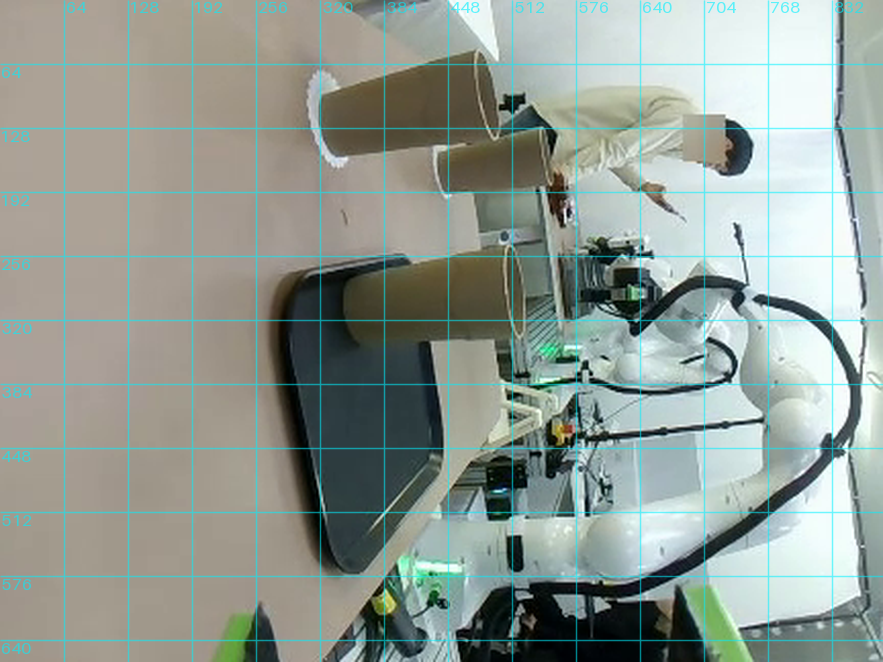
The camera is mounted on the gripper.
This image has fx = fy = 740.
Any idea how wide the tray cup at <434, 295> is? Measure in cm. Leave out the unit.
7.1

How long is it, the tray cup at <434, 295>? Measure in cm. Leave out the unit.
16.7

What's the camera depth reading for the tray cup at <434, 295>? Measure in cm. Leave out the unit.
64.5

